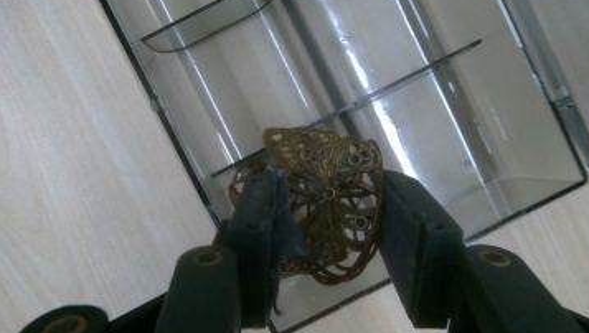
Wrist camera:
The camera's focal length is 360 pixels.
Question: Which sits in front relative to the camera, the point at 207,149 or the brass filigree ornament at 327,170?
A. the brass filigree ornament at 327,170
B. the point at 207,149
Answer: A

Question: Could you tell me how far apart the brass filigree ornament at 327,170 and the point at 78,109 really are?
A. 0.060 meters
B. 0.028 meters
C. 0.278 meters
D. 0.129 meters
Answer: D

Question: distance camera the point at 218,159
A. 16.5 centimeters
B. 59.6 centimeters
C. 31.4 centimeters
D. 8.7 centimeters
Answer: A

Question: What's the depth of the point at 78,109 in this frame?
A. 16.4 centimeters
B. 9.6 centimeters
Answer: A

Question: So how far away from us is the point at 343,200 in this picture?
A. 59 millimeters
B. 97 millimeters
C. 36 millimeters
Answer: B

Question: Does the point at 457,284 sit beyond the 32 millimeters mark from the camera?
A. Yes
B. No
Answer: A

